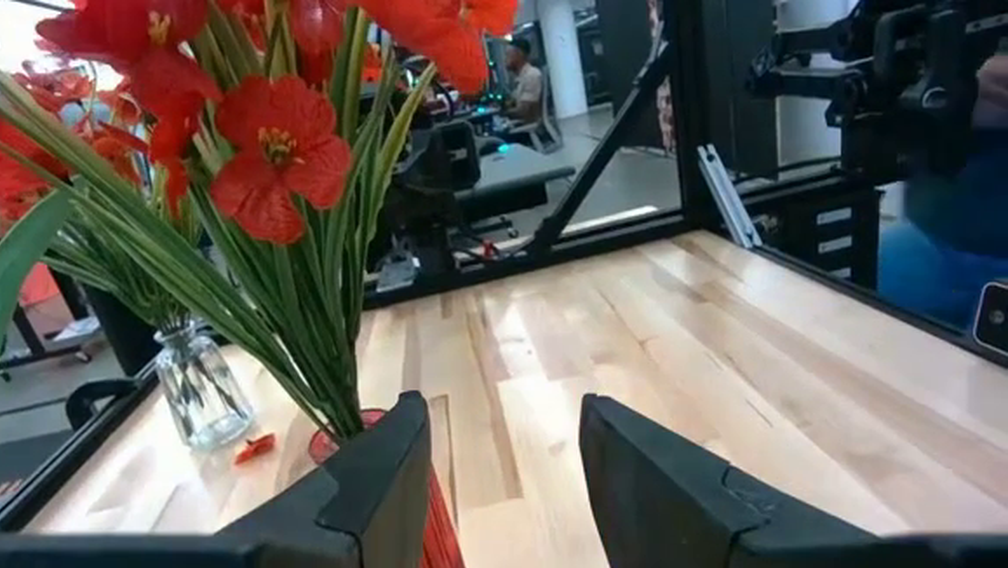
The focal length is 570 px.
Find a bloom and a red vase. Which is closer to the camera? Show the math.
Bloom: at (274, 119), depth ≈ 12.5 cm
Red vase: at (441, 567), depth ≈ 22.6 cm
Comparison: 12.5 < 22.6
Closer: bloom
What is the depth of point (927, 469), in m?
0.293
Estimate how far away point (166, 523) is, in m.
0.413
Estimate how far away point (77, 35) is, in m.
0.110
